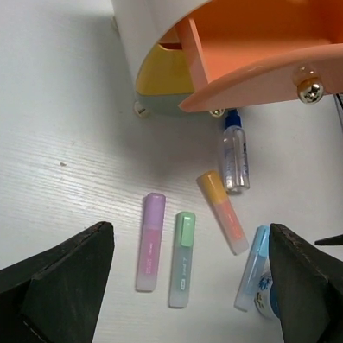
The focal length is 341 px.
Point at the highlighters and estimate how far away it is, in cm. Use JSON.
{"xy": [181, 259], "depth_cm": 42.3}
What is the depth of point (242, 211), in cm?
48.4
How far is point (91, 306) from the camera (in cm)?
12.1
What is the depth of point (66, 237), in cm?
38.7
